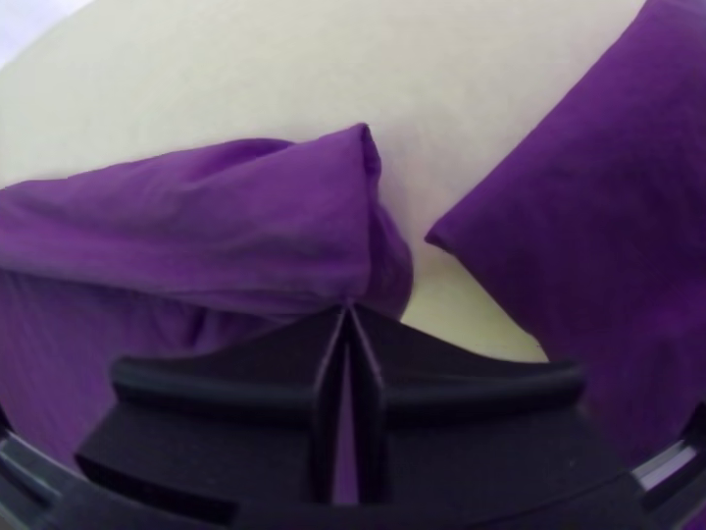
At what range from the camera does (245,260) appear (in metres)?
0.140

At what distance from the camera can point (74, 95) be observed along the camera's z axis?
7.03 inches

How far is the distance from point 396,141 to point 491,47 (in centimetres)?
7.2

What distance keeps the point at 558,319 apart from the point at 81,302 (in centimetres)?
28.0

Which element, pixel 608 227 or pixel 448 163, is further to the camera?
pixel 448 163

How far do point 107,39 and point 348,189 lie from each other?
0.251 m

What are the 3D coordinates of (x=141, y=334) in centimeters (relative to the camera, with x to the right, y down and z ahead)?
(-13.2, 4.7, 17.9)

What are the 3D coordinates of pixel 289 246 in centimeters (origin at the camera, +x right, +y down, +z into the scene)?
(-2.5, -0.7, 13.0)

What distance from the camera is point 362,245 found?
0.124 m

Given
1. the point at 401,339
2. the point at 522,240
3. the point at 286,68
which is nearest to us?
the point at 401,339

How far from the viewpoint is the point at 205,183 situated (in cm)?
13.3

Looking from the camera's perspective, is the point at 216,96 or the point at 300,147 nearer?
the point at 300,147

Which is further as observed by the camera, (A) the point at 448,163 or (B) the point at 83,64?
(B) the point at 83,64

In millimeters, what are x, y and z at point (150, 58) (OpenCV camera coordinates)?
(-136, -133, 162)

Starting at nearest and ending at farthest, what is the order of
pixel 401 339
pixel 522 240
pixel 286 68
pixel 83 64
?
pixel 401 339
pixel 522 240
pixel 286 68
pixel 83 64

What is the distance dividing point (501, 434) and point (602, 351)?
95 millimetres

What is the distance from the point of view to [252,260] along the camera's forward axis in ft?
0.455

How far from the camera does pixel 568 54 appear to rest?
0.402 feet

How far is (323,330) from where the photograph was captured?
77mm

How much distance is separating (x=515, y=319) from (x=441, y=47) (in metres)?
0.129

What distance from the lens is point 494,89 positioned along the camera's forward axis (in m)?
0.133

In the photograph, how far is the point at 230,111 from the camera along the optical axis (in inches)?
6.12

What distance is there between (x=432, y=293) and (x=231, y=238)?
91 millimetres
